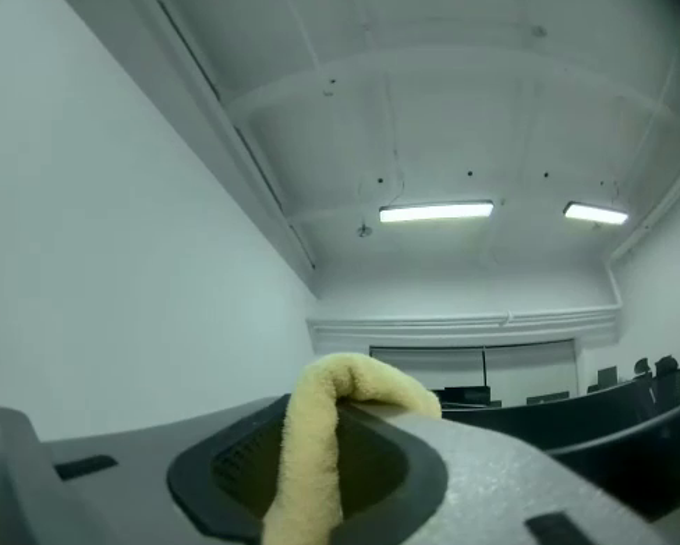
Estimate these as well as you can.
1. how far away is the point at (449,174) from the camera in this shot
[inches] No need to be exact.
93 in
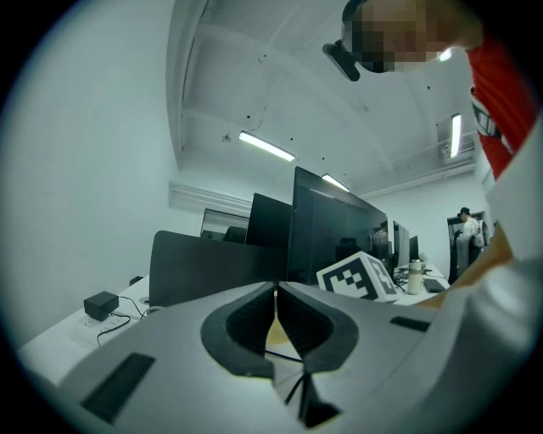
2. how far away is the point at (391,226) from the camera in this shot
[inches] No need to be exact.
118 in
